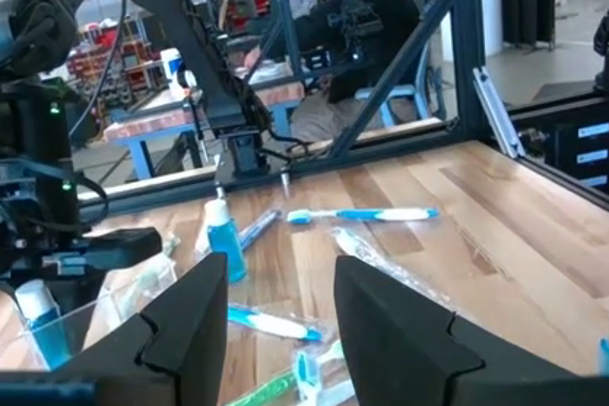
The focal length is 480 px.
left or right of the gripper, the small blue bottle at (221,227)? left
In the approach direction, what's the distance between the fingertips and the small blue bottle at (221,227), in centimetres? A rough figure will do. 35
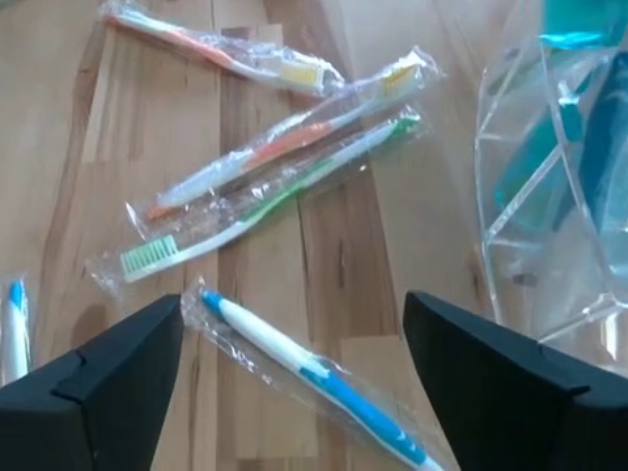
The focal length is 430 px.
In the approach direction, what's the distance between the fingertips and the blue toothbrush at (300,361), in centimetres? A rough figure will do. 6
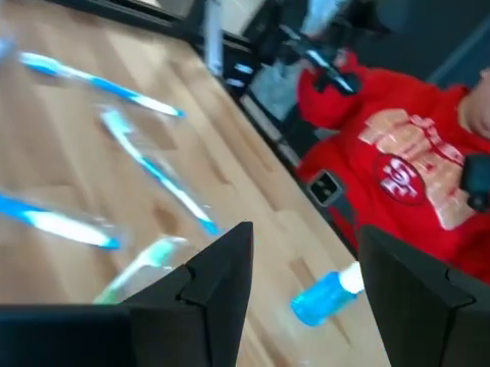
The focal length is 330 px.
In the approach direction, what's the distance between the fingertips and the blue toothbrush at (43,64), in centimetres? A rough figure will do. 30
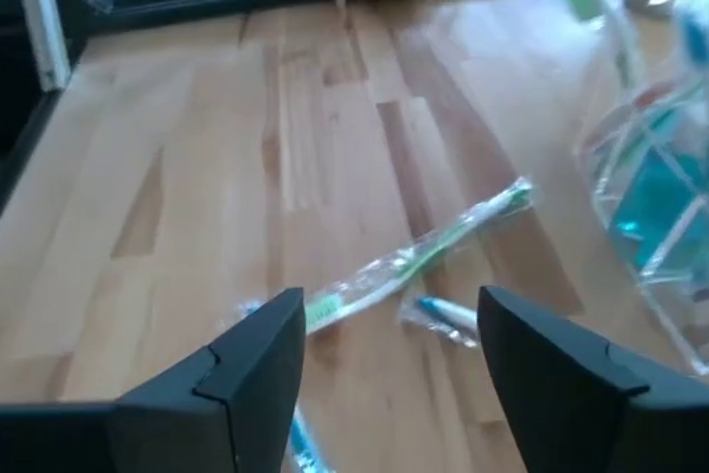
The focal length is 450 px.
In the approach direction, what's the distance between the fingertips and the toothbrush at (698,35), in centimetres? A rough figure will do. 8
